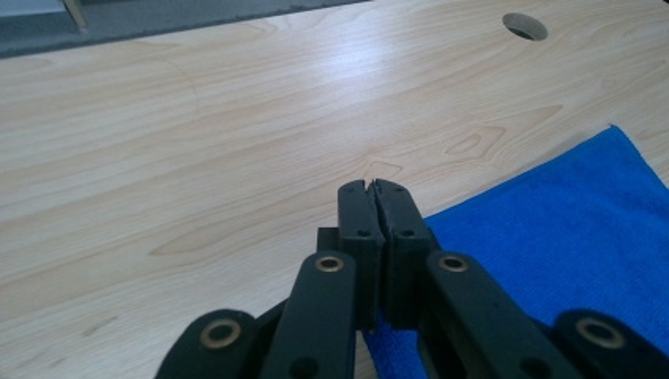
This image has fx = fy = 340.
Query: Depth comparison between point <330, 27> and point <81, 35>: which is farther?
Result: point <81, 35>
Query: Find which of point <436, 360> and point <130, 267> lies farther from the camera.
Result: point <130, 267>
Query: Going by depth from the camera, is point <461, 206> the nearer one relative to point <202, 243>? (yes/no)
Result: no
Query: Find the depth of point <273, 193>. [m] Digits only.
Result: 0.205
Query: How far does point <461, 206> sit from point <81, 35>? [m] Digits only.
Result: 1.368
